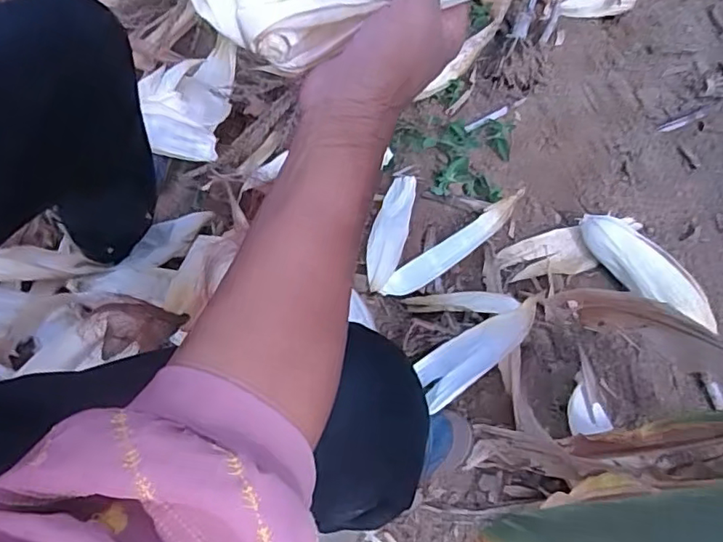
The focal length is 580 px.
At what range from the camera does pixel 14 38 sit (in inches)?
17.23

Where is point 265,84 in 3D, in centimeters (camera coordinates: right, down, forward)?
(-14.9, -29.0, 89.8)

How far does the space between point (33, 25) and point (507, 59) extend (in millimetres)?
760

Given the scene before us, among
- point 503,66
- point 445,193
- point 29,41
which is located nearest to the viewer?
point 29,41

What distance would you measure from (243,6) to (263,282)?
139 millimetres

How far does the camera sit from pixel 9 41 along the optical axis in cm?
43.7

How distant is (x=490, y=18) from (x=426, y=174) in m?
0.385

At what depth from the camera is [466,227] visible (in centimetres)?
84.7

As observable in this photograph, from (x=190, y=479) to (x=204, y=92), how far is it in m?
0.822

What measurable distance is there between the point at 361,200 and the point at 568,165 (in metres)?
0.732

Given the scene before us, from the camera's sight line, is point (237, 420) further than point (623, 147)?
No

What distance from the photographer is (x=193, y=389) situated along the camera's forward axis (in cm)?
23.4

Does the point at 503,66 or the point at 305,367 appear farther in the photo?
the point at 503,66

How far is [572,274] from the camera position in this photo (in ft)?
2.729

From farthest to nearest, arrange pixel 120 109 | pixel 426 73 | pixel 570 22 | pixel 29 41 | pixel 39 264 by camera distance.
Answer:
pixel 570 22 → pixel 39 264 → pixel 120 109 → pixel 29 41 → pixel 426 73

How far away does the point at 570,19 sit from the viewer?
3.605ft

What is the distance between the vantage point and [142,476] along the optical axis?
19.4cm

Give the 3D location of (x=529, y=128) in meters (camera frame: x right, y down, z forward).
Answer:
(0.275, -0.232, 0.943)

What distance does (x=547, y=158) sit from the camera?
0.924 metres

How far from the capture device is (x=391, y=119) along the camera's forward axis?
28.0 cm

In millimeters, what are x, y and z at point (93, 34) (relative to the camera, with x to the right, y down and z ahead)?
(-213, -188, 459)

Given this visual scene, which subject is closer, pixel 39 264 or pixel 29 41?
pixel 29 41

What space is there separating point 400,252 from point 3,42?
53.6cm
